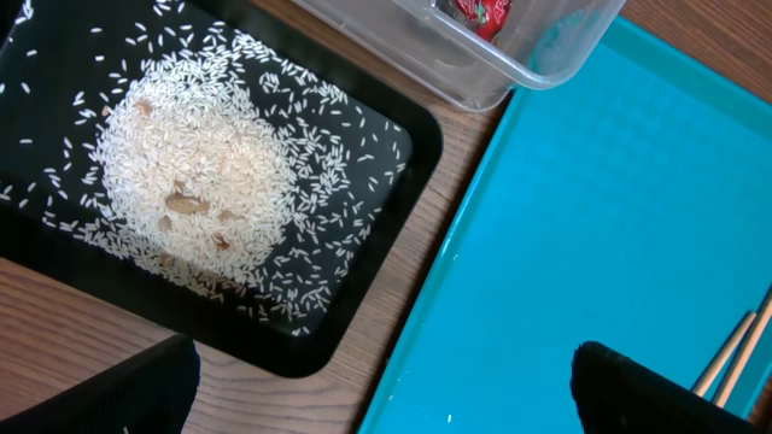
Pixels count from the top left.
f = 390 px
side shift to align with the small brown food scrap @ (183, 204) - 0.13 m to the left.
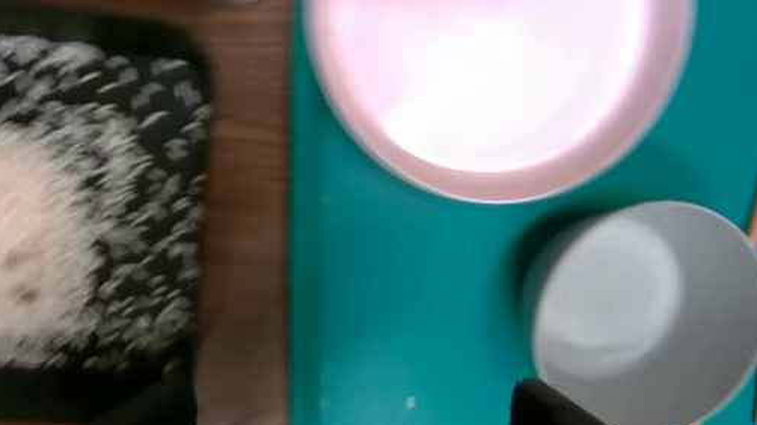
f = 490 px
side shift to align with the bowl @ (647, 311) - 0.17 m to the right.
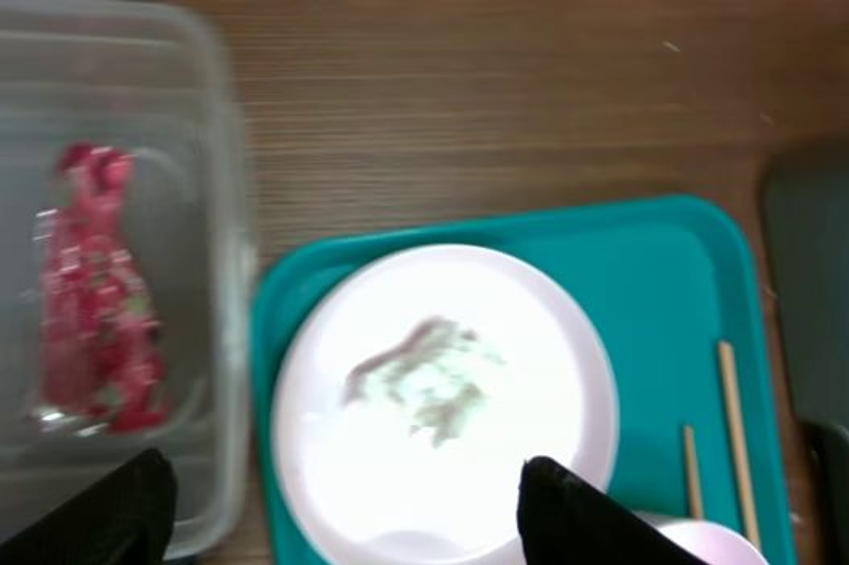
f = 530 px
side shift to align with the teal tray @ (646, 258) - 0.18 m to the right.
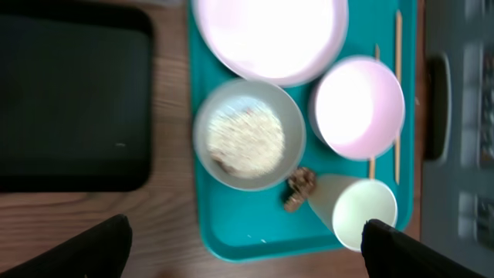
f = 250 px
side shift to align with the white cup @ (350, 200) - 0.11 m to the right.
